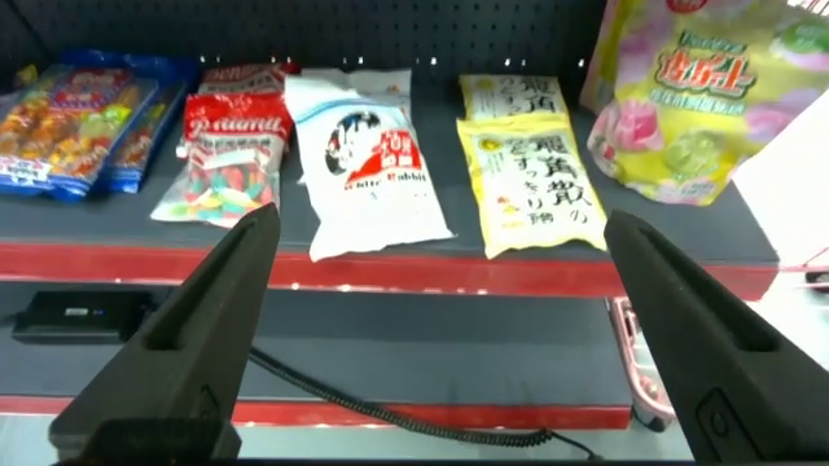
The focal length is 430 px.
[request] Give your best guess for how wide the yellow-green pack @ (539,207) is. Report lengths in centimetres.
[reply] 10cm.
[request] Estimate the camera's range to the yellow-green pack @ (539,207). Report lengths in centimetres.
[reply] 36cm.
